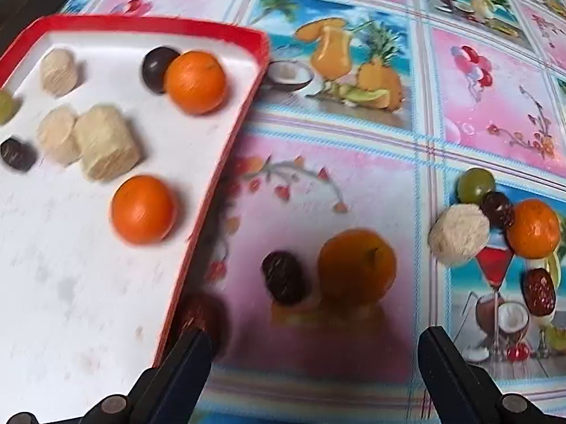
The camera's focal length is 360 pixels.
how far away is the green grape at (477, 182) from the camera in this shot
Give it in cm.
approx. 19.0 cm

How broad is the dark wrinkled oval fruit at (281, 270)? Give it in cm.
approx. 1.8 cm

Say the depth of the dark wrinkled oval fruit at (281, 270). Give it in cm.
approx. 16.2 cm

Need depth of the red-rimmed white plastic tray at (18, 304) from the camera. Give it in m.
approx. 0.142 m

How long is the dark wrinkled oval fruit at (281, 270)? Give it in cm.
approx. 2.6 cm

